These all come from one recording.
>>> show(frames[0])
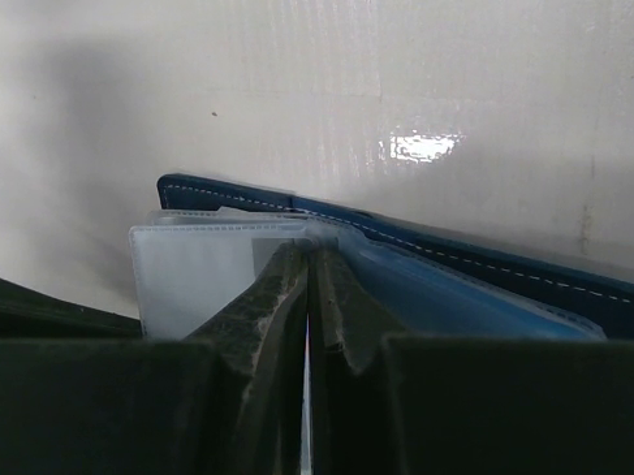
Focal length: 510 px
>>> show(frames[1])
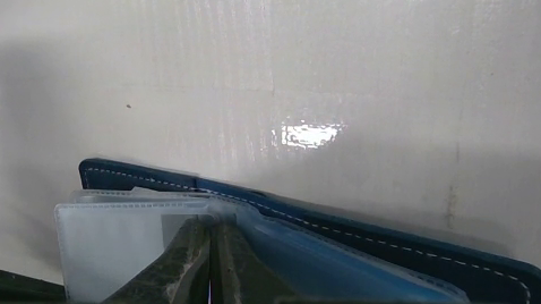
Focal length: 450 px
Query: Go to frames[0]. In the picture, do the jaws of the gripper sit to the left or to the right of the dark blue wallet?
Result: left
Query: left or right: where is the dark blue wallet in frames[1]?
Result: right
